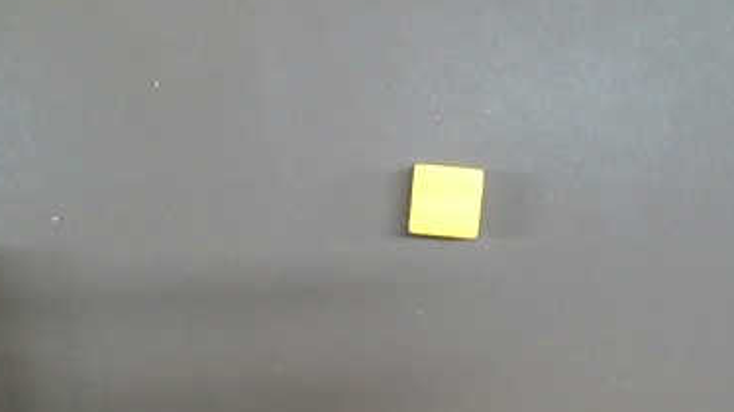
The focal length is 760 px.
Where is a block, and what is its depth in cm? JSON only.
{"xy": [444, 210], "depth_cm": 54.6}
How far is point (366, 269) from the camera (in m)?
0.598
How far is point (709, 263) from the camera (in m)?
0.591
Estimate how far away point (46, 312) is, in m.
0.610
